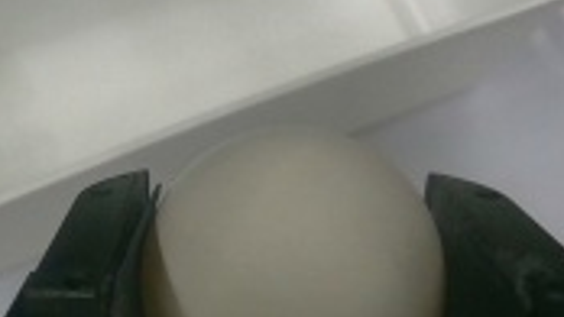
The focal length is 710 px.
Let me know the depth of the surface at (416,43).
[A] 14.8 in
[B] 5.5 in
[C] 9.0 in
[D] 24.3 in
[C] 9.0 in
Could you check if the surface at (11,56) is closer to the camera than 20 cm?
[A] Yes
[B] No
[B] No
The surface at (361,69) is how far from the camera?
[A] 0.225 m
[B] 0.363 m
[A] 0.225 m
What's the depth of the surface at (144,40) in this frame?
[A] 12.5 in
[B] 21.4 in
[A] 12.5 in
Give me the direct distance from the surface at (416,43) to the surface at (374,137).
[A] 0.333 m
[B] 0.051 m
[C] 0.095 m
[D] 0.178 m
[C] 0.095 m
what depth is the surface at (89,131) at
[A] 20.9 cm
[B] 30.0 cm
[B] 30.0 cm
